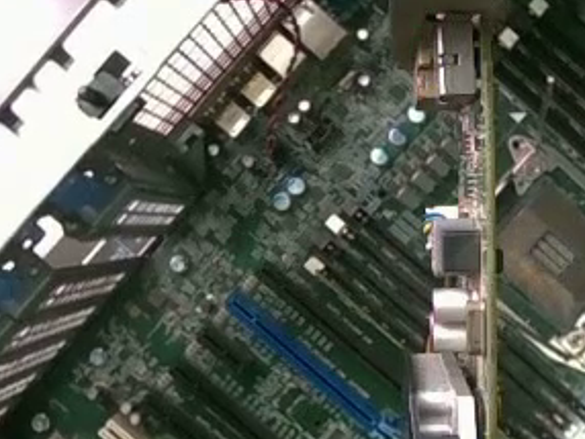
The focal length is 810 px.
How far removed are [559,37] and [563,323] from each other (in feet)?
0.44

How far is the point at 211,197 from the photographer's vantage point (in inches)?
15.26

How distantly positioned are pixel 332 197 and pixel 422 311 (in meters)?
0.07

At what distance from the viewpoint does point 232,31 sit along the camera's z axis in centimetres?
32.1

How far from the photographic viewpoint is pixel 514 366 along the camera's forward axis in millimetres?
371

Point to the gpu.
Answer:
(465,339)

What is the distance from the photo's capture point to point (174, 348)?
39.0 centimetres

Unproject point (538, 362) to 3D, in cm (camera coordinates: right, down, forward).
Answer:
(11.7, 6.8, 36.9)

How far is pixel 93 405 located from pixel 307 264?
0.412 feet

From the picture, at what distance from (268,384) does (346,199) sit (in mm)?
95

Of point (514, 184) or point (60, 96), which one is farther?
point (514, 184)

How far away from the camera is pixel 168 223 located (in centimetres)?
37.8

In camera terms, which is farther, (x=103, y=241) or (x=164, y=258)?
(x=164, y=258)

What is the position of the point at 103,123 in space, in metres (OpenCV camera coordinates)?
(-0.053, -0.027, 0.241)

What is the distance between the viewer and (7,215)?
0.24 m

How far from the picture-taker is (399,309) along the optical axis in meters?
0.38

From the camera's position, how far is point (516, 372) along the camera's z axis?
0.37 m

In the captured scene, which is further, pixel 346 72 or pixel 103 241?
pixel 346 72

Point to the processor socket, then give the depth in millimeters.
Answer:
[563, 248], 368 millimeters
